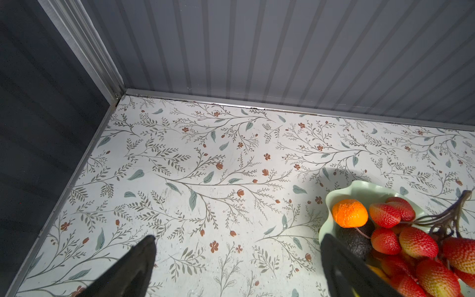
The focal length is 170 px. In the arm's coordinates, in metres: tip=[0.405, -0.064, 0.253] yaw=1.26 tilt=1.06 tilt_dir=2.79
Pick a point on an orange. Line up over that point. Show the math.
Orange: at (348, 210)
Where the gripper would land: (224, 260)
Offset right in the picture ≈ 0.206 m
Offset up in the picture ≈ 0.064 m
Picture right, in the arm's axes = (cos(yaw), sin(yaw)) = (cos(1.26), sin(1.26)) = (0.306, 0.952)
Picture up, in the arm's axes = (-sin(yaw), cos(yaw)) = (-0.952, 0.306)
Move = offset right * picture right + offset up * picture up = 0.206 * (0.306, 0.952) + 0.064 * (-0.952, 0.306) = (0.002, 0.216) m
Goal = tip + move = (0.405, -0.064) + (0.002, 0.216) = (0.407, 0.152) m
Distance to move = sqrt(0.002^2 + 0.216^2) = 0.216 m
Lined up before moving (within 0.02 m)? 0.216 >= 0.02, so no
